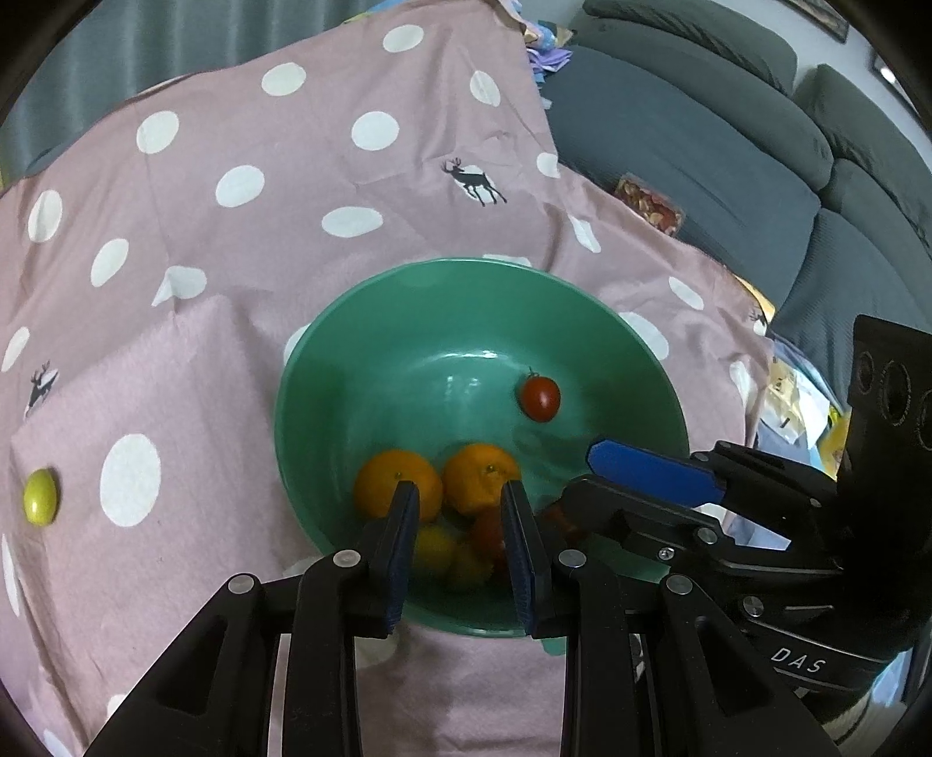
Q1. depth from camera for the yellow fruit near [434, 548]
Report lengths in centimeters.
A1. Approx. 16.7 cm

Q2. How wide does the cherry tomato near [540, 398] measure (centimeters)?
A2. Approx. 3.2 cm

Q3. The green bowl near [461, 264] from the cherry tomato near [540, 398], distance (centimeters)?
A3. Approx. 10.2 cm

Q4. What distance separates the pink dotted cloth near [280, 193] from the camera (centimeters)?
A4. Approx. 35.6 cm

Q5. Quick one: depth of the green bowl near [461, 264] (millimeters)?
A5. Approx. 213 mm

